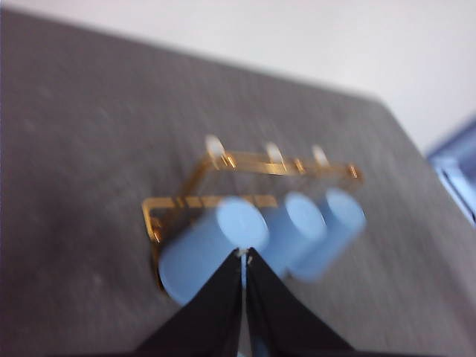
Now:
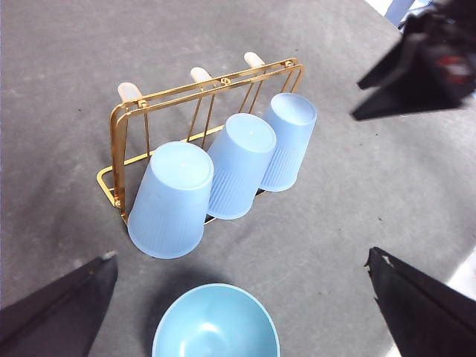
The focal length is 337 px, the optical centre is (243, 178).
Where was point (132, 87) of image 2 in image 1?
[216, 142]
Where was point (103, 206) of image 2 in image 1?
[139, 235]
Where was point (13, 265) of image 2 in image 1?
[41, 259]
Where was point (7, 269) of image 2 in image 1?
[34, 261]
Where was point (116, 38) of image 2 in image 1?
[199, 99]
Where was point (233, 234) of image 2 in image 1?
hidden
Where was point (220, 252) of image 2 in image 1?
hidden
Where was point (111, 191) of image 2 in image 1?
[152, 224]
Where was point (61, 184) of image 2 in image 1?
[112, 201]
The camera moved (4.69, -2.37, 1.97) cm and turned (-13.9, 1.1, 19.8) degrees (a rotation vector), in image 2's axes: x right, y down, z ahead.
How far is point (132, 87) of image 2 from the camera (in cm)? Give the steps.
Same point in image 1: (216, 142)
Lens distortion: small
Corrected for the turn = (216, 142) rotated by (13.9, -1.1, -19.8) degrees = (182, 70)
Shift in x = 182 − 132 = 50 px
Pixels from centre = 182 − 243 = -61 px
Depth = (focal length × move right − pixels from centre × move ahead) / shift = (337 × 4.69 − (-61) × 1.97) / 50 = (1580.53 − (-120.17)) / 50 = 1700.7 / 50 = 34.0 cm
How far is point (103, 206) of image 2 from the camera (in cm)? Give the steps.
Same point in image 1: (139, 235)
Lens distortion: small
Corrected for the turn = (139, 235) rotated by (13.9, -1.1, -19.8) degrees = (146, 187)
Shift in x = 146 − 103 = 43 px
Pixels from centre = 146 − 243 = -97 px
Depth = (focal length × move right − pixels from centre × move ahead) / shift = (337 × 4.69 − (-97) × 1.97) / 43 = (1580.53 − (-191.09)) / 43 = 1771.62 / 43 = 41.2 cm
